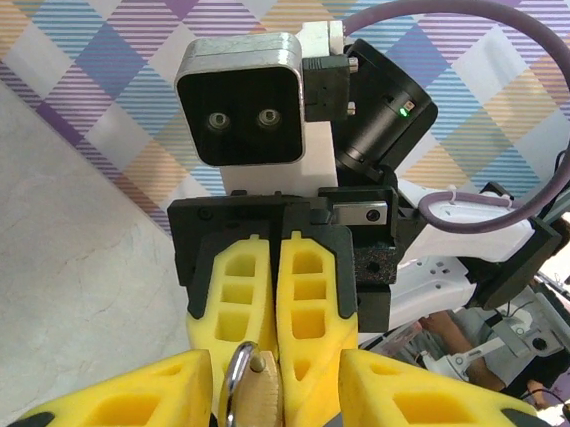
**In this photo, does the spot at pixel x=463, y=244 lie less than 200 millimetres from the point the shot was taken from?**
no

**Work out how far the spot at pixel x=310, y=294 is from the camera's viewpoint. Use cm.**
13.1 centimetres

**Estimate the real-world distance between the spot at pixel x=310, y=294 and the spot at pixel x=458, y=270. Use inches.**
14.8 inches

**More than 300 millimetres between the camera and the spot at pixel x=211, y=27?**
yes

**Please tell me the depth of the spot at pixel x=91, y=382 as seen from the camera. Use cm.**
34.8 centimetres

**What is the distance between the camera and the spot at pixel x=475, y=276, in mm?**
446 millimetres

